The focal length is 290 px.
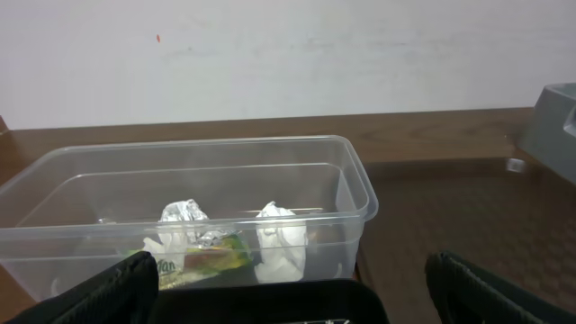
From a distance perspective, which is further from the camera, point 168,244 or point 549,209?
point 549,209

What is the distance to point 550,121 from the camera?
0.427 metres

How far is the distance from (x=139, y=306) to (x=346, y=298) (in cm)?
18.3

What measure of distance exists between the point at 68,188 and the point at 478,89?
0.732 metres

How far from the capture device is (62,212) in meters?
0.308

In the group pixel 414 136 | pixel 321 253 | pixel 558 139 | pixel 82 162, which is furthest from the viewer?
pixel 414 136

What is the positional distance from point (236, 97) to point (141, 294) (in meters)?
0.543

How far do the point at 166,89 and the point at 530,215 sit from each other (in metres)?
0.623

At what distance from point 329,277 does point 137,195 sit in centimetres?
24.7

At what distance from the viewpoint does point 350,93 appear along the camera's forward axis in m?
0.606

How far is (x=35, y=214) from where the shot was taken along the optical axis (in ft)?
0.915

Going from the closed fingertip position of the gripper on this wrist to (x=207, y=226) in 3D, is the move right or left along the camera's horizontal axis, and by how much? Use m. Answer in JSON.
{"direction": "left", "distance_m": 0.061}

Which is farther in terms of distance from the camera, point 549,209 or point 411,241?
point 549,209

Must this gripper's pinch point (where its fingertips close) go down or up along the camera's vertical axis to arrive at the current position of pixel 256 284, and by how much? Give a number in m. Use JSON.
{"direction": "down", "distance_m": 0.067}

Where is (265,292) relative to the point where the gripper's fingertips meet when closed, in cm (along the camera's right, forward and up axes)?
(-2.0, 14.5, -7.4)

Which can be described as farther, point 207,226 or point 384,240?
point 384,240

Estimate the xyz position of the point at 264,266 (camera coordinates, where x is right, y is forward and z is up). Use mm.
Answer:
(-22, 249, -89)

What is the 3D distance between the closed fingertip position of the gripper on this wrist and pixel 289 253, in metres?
0.151

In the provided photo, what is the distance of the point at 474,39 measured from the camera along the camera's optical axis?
56.2 centimetres

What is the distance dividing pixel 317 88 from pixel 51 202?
18.33 inches

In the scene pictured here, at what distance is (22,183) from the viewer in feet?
0.889

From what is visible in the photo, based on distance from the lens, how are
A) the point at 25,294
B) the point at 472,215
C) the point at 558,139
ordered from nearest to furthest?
the point at 25,294 < the point at 472,215 < the point at 558,139

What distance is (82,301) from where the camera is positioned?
66 millimetres

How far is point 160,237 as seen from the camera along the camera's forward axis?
22.5 centimetres

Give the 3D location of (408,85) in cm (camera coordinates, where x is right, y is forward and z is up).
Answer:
(24.4, 60.3, 16.1)

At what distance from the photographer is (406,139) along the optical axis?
0.519 metres

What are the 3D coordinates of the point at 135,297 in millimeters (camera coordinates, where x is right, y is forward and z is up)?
(-46, 87, -40)
